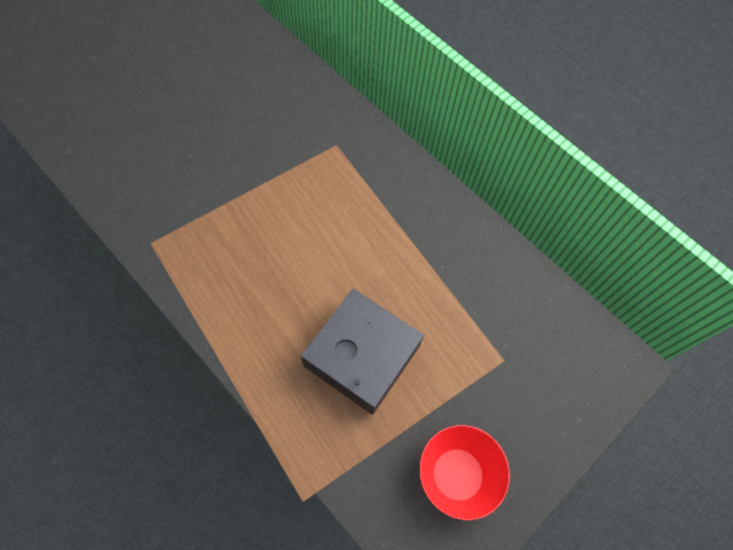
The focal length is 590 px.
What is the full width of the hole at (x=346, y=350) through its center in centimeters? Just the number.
3.8
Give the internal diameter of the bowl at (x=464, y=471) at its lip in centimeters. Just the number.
13.9
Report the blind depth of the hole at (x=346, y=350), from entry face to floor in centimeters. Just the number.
1.0
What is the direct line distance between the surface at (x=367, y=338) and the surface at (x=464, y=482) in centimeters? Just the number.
28.6
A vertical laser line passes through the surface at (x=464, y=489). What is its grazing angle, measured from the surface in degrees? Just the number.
90
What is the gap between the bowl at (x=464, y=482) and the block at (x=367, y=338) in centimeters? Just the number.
10.1
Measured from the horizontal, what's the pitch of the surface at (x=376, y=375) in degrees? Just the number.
0
